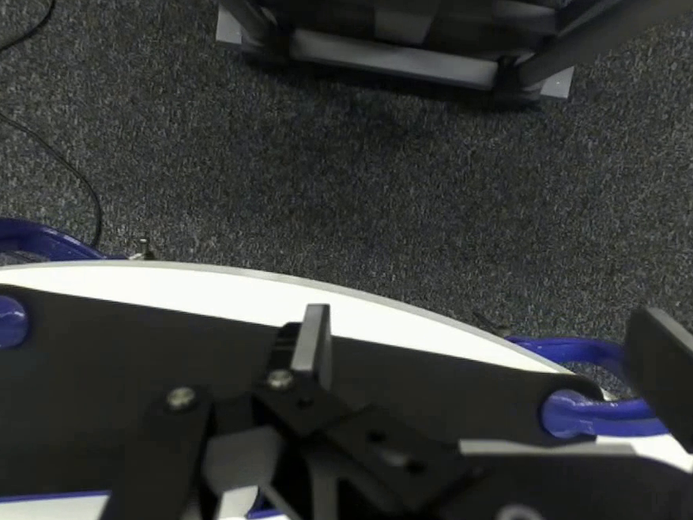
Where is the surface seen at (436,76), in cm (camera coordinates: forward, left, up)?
(90.7, -15.3, 31.1)

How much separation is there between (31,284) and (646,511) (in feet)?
1.080

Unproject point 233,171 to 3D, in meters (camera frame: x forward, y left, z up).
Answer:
(1.026, 0.211, 0.167)

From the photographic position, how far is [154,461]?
9.1 centimetres

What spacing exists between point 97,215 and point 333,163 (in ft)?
1.505

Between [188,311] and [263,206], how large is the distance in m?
0.734

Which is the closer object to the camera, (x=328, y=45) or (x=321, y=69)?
(x=328, y=45)

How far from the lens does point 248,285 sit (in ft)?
1.027

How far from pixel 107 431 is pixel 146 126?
80.6cm

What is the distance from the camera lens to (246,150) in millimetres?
1018

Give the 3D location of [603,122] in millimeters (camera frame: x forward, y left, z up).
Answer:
(986, -478, 257)

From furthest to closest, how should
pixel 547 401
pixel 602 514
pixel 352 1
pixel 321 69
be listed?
pixel 321 69 > pixel 352 1 > pixel 547 401 > pixel 602 514

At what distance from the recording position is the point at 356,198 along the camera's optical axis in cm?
102.6

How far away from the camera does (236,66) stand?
994 mm

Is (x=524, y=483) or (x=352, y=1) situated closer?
(x=524, y=483)

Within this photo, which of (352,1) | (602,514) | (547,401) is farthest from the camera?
(352,1)

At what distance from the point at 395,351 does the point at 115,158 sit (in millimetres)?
886

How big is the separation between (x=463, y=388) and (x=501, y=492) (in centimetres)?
24.5

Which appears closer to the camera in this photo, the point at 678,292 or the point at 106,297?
the point at 106,297

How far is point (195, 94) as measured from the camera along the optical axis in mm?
1005

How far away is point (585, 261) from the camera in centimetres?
103.0

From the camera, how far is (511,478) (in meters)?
0.081

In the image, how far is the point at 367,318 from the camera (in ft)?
1.027
